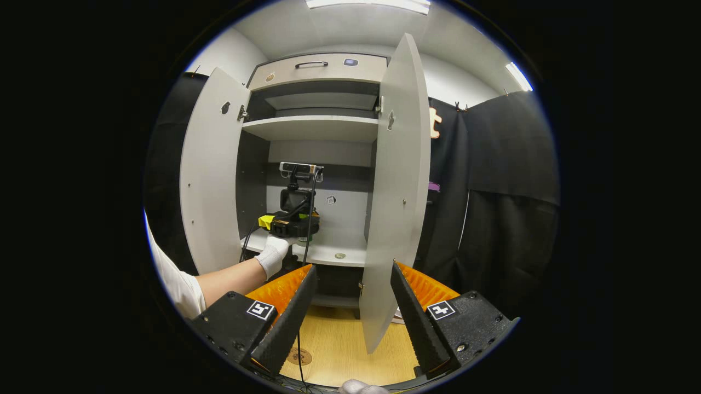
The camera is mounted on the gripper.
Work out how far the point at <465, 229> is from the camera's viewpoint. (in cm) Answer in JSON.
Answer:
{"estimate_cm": 102.2}
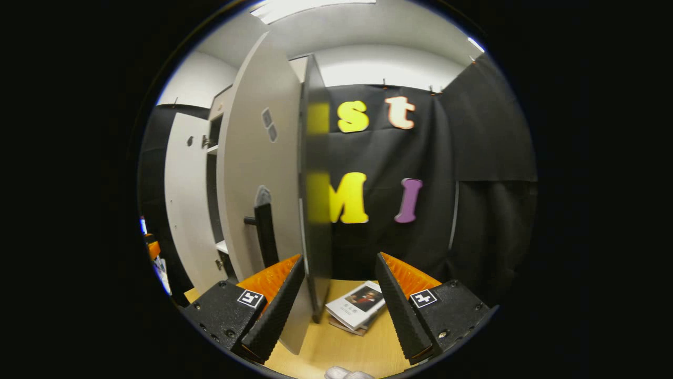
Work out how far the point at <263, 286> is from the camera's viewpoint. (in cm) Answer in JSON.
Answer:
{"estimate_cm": 8.7}
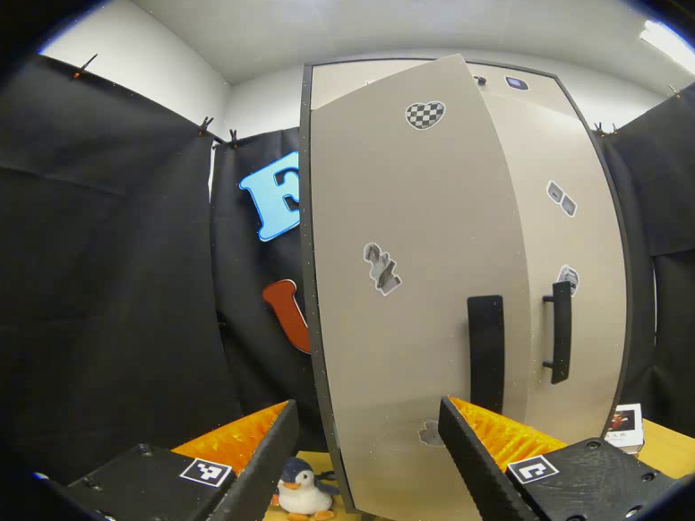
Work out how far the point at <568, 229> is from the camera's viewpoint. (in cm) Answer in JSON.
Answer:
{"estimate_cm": 28.7}
